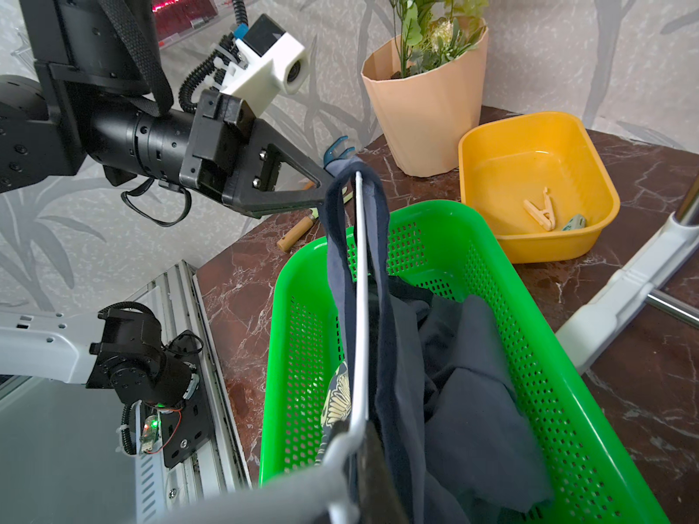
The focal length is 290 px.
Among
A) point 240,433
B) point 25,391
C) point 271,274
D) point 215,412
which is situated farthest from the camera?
point 25,391

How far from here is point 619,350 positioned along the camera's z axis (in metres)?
0.298

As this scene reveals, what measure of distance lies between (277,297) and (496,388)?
25.3cm

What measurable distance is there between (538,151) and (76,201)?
812mm

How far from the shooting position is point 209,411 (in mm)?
416

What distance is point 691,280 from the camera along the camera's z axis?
31.3cm

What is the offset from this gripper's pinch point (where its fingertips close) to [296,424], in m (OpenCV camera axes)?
(-0.054, 0.099, 0.197)

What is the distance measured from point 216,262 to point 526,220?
58.3 cm

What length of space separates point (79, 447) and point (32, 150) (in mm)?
470

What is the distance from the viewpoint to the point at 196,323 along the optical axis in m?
0.538

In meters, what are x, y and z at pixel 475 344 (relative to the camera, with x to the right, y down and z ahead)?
(0.117, 0.072, 0.273)

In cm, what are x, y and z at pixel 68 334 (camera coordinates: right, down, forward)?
(-30.4, 7.3, 31.9)

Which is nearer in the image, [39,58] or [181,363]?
[39,58]

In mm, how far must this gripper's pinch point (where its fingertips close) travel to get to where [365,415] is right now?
11

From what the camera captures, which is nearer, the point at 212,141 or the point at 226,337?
the point at 212,141

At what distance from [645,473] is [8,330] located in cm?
59.2

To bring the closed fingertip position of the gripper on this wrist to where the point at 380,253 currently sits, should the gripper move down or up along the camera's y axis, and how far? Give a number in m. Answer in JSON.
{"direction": "up", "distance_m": 0.054}

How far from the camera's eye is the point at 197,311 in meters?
0.569

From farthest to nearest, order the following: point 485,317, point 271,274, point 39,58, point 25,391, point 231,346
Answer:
point 25,391
point 271,274
point 231,346
point 485,317
point 39,58

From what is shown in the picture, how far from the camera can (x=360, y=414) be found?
0.087m

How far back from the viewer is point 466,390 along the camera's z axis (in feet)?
0.791

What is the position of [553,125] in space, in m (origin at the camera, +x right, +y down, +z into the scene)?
(0.315, -0.196, 0.455)

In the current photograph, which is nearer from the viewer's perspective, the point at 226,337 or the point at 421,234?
the point at 421,234

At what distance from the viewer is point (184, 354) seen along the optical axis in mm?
478

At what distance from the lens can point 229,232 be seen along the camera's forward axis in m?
0.708

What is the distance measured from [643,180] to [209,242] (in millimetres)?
791

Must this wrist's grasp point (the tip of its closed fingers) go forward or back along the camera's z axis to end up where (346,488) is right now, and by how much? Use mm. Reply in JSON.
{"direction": "back", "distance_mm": 28}
